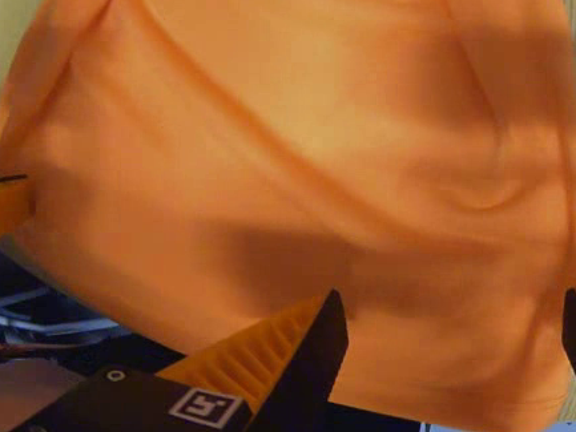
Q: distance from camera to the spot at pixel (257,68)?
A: Looks like 16.9 centimeters.
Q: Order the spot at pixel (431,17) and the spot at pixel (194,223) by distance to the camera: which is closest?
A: Closer: the spot at pixel (431,17)
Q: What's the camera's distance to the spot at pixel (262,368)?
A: Roughly 11.7 centimeters.
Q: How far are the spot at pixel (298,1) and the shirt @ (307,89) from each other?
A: Close to 4.4 centimeters.
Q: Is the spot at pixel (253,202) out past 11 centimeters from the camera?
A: Yes
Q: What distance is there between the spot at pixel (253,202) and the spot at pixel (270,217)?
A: I'd say 1.0 centimeters.
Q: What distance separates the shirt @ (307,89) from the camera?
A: About 16.2 centimeters from the camera.
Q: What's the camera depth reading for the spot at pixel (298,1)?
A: Looks like 15.9 centimeters.
